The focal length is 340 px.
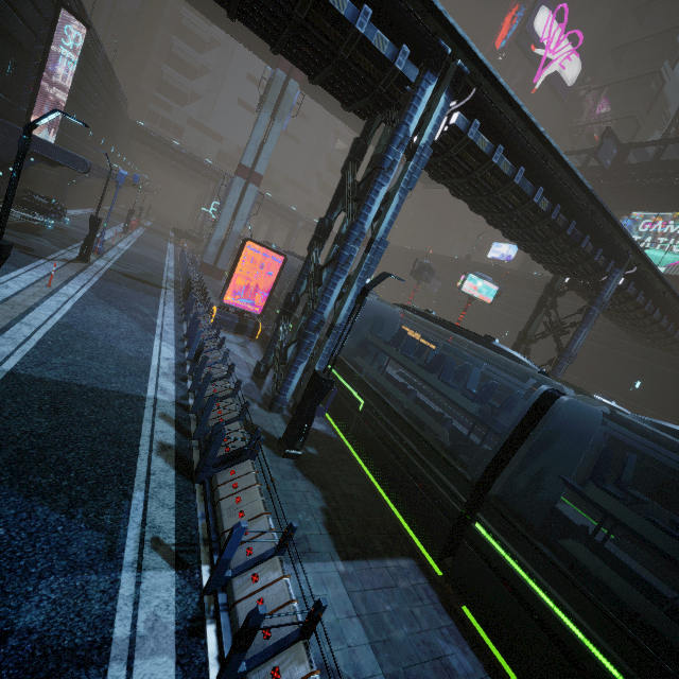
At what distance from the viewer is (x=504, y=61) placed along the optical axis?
231 ft

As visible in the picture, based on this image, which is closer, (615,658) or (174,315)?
(615,658)

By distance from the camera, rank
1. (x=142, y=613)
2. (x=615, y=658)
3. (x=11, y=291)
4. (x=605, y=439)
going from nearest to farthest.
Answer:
(x=142, y=613) → (x=615, y=658) → (x=11, y=291) → (x=605, y=439)

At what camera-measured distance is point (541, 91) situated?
59969 mm

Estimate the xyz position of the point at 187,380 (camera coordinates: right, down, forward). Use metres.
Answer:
(-4.88, 1.31, 10.88)

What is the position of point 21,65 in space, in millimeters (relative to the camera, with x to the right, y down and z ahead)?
(-15238, -13152, 16281)

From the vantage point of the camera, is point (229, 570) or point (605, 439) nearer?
point (229, 570)

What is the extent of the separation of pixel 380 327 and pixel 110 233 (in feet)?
93.5

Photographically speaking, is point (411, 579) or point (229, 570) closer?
point (229, 570)

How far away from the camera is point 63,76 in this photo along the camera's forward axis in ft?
67.2

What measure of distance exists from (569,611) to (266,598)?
4.89m

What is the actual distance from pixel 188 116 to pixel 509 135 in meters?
92.1

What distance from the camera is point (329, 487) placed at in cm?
887

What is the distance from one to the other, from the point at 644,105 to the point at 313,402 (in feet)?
217

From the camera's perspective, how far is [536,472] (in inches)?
293

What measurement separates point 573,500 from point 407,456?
6841mm

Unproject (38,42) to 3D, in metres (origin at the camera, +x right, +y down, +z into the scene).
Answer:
(-14.69, -14.48, 16.58)

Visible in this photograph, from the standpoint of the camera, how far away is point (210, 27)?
249 feet

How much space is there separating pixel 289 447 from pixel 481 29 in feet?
344

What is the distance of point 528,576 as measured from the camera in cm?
618

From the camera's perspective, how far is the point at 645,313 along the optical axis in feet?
64.9

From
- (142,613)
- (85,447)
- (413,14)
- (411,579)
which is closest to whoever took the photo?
(142,613)

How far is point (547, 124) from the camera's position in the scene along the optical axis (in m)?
56.8
